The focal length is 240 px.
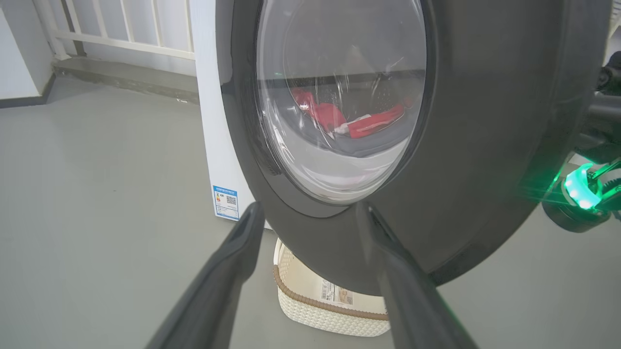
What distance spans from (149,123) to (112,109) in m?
0.199

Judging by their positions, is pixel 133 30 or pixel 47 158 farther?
pixel 133 30

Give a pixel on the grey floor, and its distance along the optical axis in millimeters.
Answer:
[96,217], 599 millimeters

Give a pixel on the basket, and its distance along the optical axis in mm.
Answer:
(311,309), 481 mm

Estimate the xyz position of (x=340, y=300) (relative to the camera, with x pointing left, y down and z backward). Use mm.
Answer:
(-74, 277, -570)

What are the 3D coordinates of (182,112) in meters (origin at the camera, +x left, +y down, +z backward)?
(0.597, -0.345, -1.094)

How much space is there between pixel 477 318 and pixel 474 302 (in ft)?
0.159

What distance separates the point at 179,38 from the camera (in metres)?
1.076

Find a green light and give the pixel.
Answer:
[580, 187]

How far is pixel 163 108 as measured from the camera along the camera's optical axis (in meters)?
1.083

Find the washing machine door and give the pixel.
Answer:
(485, 145)

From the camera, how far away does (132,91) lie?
1.146 metres

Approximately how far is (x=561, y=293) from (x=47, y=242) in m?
1.489

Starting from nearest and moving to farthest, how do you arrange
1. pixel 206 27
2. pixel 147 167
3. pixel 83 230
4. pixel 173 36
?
pixel 206 27
pixel 83 230
pixel 147 167
pixel 173 36

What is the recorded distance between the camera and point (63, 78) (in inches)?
44.09

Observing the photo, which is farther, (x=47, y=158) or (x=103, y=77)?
(x=103, y=77)

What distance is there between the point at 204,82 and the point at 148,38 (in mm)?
990

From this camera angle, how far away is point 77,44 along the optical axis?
1140 millimetres

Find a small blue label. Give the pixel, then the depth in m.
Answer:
(226, 202), 0.625 m

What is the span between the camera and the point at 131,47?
1.115 metres

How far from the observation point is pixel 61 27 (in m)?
1.058

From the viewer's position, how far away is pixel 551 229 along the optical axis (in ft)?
3.373
